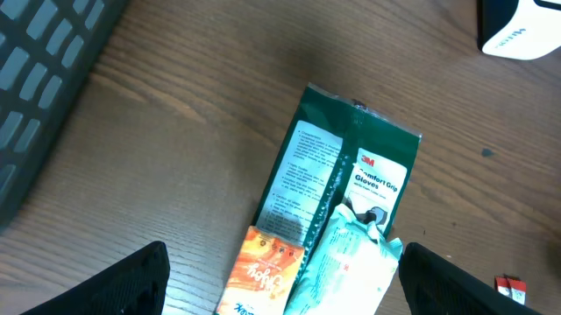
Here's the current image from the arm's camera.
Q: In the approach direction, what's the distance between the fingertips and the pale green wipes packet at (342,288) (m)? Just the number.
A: 0.100
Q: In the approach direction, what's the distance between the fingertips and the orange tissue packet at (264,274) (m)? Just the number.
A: 0.096
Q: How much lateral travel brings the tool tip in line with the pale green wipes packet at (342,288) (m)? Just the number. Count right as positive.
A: 0.052
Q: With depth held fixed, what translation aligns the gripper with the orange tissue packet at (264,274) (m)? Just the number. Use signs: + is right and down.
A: [-0.014, 0.116]
